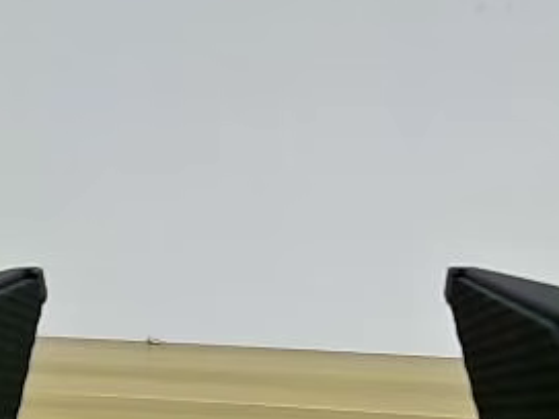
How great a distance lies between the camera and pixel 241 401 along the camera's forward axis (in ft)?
1.69

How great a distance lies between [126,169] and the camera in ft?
2.14

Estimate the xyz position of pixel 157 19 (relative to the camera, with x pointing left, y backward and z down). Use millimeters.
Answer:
(121, -615, -188)

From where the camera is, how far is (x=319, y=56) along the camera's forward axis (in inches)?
24.03

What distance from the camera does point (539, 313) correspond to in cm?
7.4

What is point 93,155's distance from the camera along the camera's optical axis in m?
0.65

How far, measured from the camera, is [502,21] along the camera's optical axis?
0.59 m

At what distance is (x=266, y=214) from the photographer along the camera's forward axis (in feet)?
2.13

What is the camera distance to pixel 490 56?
0.60m

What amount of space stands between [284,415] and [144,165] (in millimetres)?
304

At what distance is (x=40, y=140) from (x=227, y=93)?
208mm

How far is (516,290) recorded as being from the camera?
3.30 inches

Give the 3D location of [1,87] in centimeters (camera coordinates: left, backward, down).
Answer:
(29.1, -64.2, -12.8)

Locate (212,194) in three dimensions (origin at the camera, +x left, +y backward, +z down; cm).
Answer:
(7.0, -64.8, -1.6)
